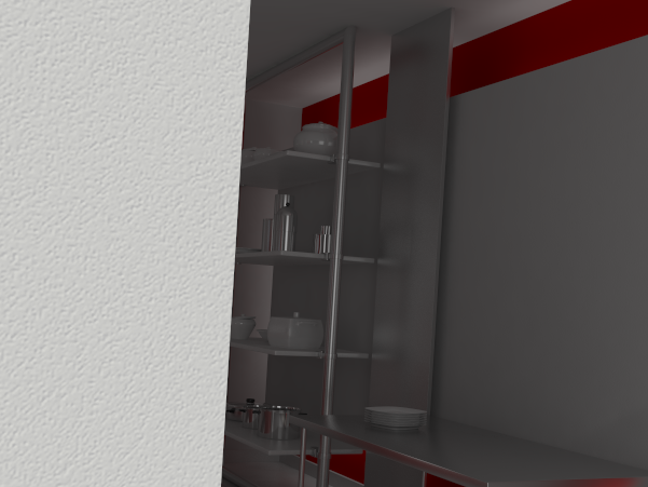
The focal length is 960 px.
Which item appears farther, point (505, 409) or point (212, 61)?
point (505, 409)

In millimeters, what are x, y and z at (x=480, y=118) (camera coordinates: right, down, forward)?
(712, -567, 4359)

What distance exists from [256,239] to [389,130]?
7.20ft

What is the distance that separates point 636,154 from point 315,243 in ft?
6.94

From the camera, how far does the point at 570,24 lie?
4.30 meters

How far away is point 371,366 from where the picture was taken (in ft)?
16.3

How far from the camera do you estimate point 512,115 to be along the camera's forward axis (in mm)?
4126

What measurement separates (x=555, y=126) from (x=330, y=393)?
1.83 metres

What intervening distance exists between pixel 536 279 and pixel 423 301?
802 mm

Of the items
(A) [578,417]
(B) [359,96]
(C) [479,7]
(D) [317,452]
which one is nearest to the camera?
(A) [578,417]

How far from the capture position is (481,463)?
3.08m

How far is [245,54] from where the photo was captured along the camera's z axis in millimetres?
820

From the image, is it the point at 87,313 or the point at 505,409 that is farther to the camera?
the point at 505,409

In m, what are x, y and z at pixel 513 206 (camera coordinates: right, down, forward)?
(0.81, -0.16, 4.05)

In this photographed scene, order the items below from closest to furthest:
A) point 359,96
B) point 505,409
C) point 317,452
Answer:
point 505,409
point 317,452
point 359,96

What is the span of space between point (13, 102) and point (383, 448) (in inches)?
109

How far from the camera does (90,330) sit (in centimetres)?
76

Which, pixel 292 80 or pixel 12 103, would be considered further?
pixel 292 80

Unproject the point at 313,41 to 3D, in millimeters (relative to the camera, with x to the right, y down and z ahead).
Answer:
(-55, -1098, 5329)

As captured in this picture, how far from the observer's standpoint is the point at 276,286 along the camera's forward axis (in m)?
6.51

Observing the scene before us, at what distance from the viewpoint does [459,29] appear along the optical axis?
193 inches

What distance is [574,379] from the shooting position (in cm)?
358

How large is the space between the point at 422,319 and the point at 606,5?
1621mm
